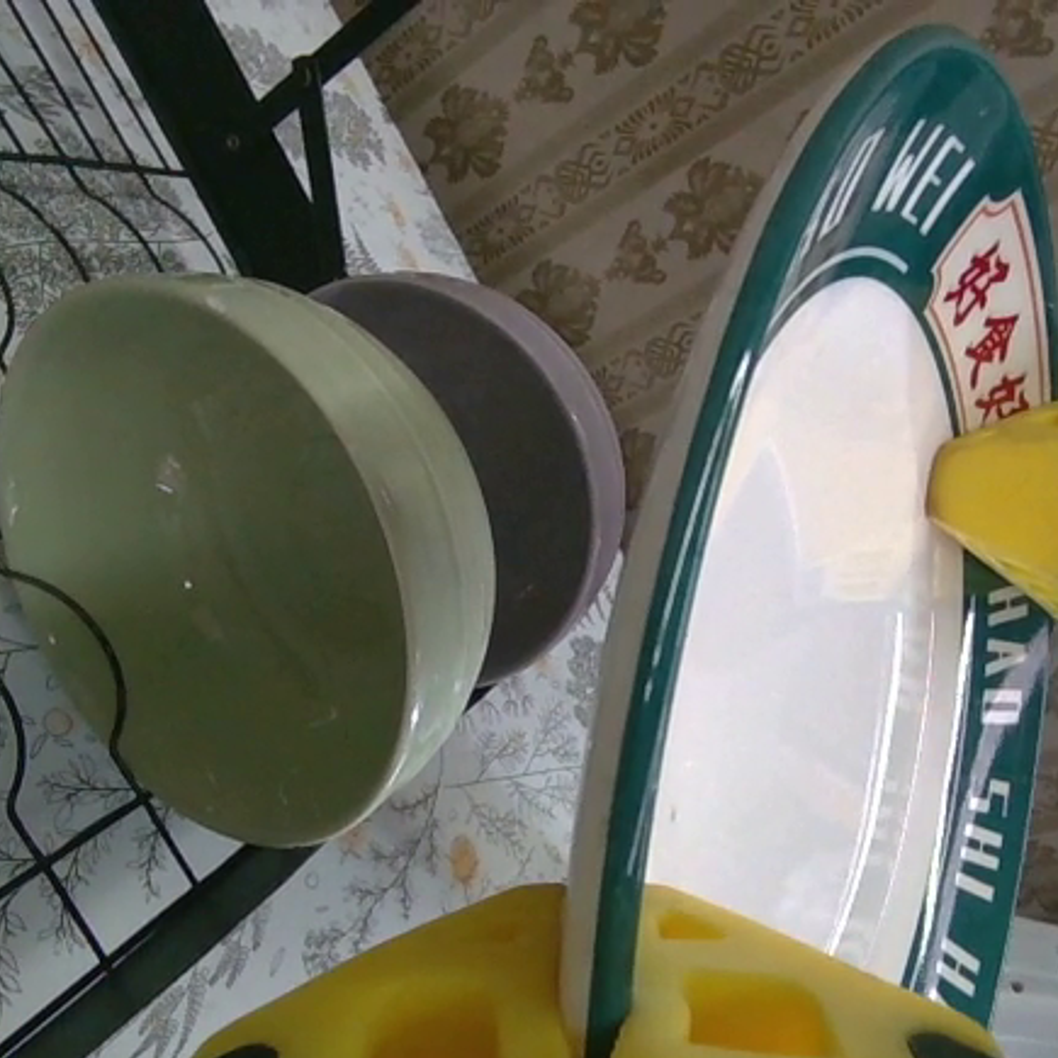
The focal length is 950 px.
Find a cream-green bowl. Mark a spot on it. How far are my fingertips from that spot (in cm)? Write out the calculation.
Where the fingertips would meet: pixel (593, 932), depth ≈ 9.4 cm
Cream-green bowl: pixel (229, 473), depth ≈ 27.9 cm
Forward = object depth − fingertip depth = 27.9 − 9.4 = 18.5 cm
Right of the fingertips ≈ -10.4 cm
Down from the fingertips ≈ -6.7 cm
Distance = √(forward² + right² + down²) = √(18.5² + (-10.4)² + (-6.7)²) = 22.3 cm
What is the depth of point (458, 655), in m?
0.23
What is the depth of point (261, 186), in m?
0.40
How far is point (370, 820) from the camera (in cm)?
39.3
